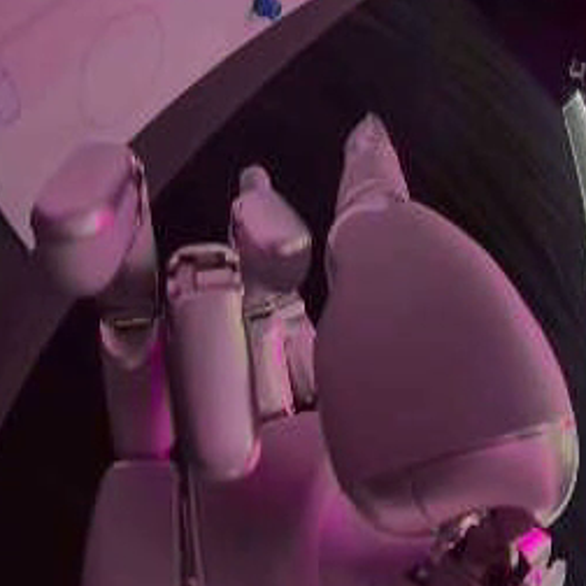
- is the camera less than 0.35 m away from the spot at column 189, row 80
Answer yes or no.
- Yes.
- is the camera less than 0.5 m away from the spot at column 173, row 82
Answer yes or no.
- Yes.
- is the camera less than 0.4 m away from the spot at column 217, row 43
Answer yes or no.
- Yes.
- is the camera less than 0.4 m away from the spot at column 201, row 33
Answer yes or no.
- Yes.
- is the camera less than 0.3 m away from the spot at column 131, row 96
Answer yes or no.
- Yes.
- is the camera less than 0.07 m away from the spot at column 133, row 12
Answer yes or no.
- No.
